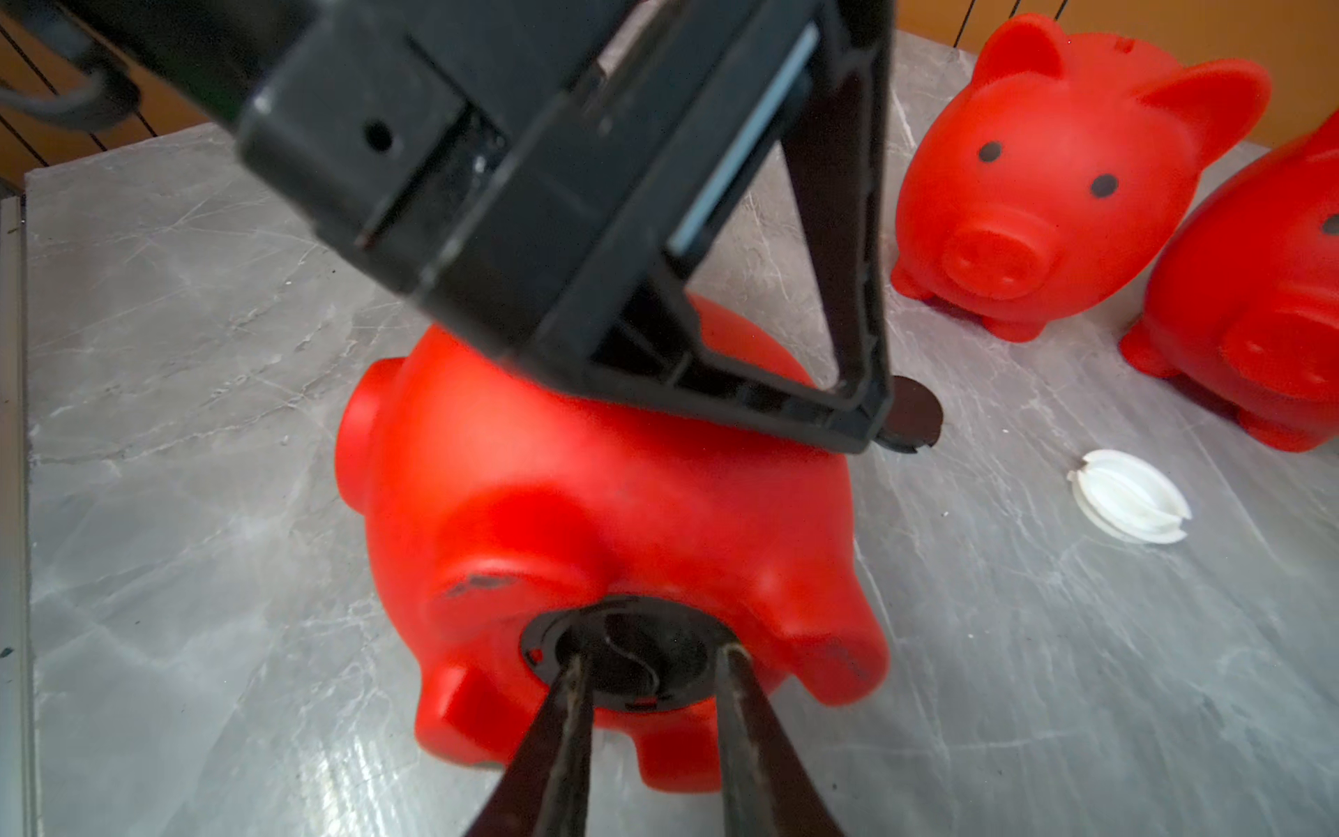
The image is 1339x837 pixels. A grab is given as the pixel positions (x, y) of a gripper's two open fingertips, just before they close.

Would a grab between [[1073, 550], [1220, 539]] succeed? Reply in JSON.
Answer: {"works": false, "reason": "slips"}

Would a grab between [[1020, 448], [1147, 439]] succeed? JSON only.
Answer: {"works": false, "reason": "misses"}

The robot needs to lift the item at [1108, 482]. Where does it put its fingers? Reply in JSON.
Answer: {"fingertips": [[1053, 441], [1201, 576]]}

